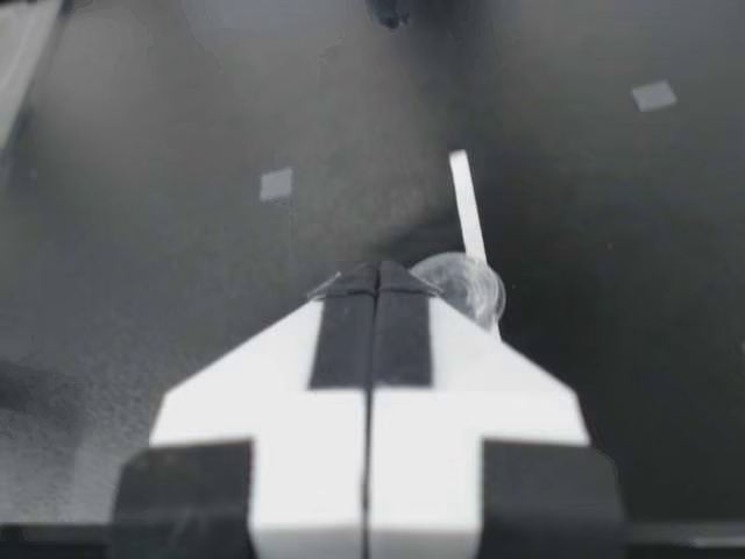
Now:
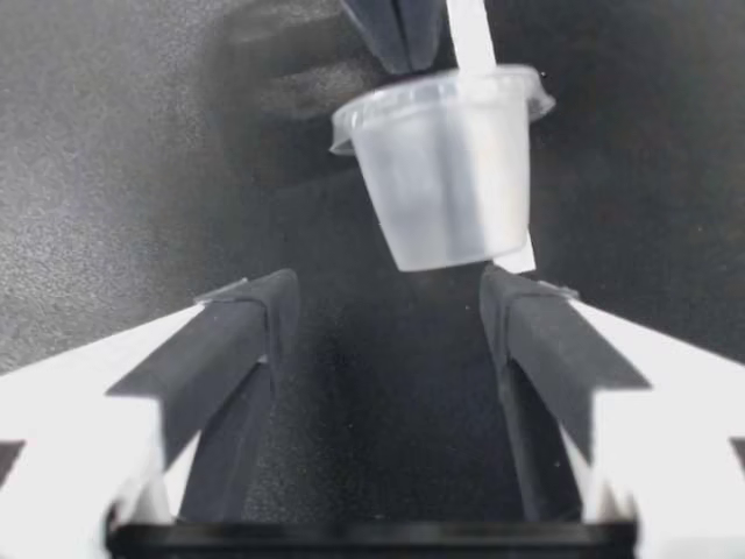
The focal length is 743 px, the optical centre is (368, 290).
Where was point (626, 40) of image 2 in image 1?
[552, 266]
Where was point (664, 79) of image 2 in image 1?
[569, 285]
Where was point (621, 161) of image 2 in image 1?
[547, 322]
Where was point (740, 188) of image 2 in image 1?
[605, 335]
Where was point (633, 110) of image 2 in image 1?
[554, 298]
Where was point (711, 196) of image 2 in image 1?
[591, 338]
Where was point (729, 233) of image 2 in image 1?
[599, 355]
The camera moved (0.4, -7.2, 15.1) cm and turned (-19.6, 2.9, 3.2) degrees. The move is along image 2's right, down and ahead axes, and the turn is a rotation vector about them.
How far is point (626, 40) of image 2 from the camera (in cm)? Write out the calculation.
In image 1: (552, 266)
Lens distortion: small
Without the rotation = (552, 266) rotated by (19.6, -2.9, -3.2) degrees = (515, -10)
Parallax in x = 515 - 626 = -111 px
Pixels from centre = 515 - 368 = 147 px
Depth = (focal length * move right - pixels from centre * move ahead) / parallax = (743 * 0.4 - 147 * 15.1) / (-111) = (297.2 - 2219.7) / (-111) = -1922.5 / (-111) = 17.3 cm
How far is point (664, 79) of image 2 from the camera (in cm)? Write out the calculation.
In image 1: (569, 285)
Lens distortion: small
Without the rotation = (569, 285) rotated by (19.6, -2.9, -3.2) degrees = (533, 10)
Parallax in x = 533 - 664 = -131 px
Pixels from centre = 533 - 368 = 165 px
Depth = (focal length * move right - pixels from centre * move ahead) / parallax = (743 * 0.4 - 165 * 15.1) / (-131) = (297.2 - 2491.5) / (-131) = -2194.3 / (-131) = 16.8 cm
